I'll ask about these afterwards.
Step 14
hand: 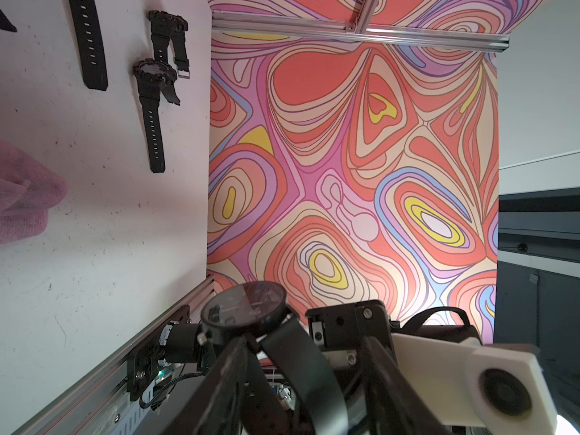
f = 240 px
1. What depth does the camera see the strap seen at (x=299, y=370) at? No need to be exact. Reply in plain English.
Somewhere near 4 in.
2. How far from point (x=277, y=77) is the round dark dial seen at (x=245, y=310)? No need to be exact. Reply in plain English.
They're about 31 in apart.
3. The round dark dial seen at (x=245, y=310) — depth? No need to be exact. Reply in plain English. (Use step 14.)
Approximately 4 in.
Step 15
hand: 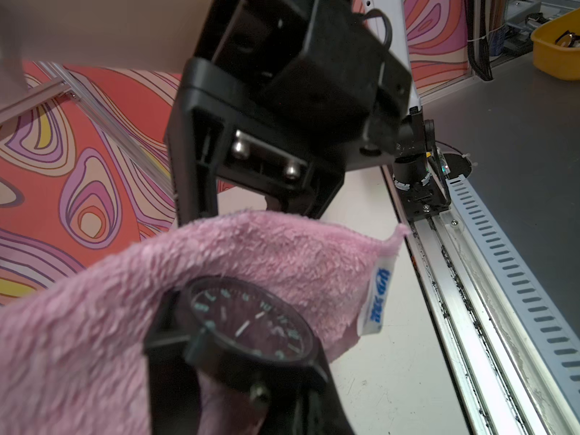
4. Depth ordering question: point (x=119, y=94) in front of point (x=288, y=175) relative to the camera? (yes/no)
No
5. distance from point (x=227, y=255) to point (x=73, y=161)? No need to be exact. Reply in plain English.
About 33 in, straight-line.
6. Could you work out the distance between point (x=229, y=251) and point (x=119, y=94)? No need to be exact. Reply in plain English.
About 34 in, straight-line.
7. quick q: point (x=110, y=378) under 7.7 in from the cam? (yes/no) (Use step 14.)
No
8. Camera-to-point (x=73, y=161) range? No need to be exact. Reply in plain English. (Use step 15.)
I'd estimate 27 in.
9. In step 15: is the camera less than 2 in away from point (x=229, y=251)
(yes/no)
No
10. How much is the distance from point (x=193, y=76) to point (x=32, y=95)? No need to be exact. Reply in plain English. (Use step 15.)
I'd say 33 in.
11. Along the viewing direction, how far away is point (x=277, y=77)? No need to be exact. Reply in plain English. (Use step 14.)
Estimated at 30 in.
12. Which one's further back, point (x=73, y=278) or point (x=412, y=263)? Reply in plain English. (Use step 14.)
Probably point (x=412, y=263).
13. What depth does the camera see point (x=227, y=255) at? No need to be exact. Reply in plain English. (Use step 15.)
Point (x=227, y=255) sits about 3 in away.
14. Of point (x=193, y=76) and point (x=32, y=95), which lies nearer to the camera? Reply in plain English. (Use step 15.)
Point (x=193, y=76), it seems.
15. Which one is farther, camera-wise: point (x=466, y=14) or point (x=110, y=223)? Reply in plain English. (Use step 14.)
Point (x=466, y=14), by depth.
